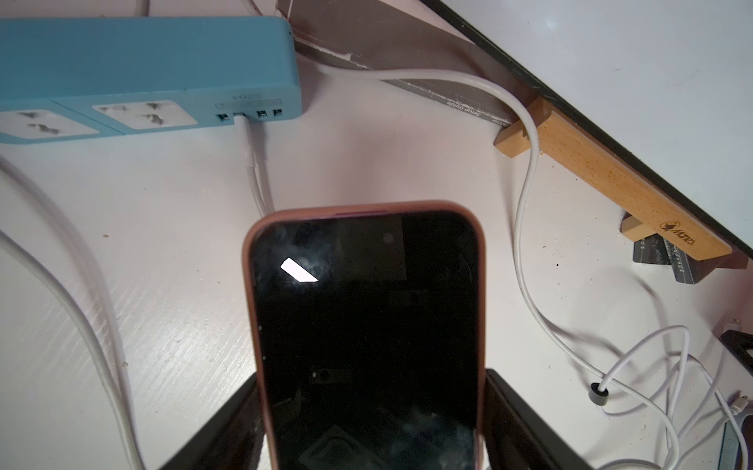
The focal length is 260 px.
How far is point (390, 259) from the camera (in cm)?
7.7
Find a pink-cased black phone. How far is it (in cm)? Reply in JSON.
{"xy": [366, 304], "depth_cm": 7.8}
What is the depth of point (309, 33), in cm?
16.7
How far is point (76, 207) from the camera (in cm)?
15.1
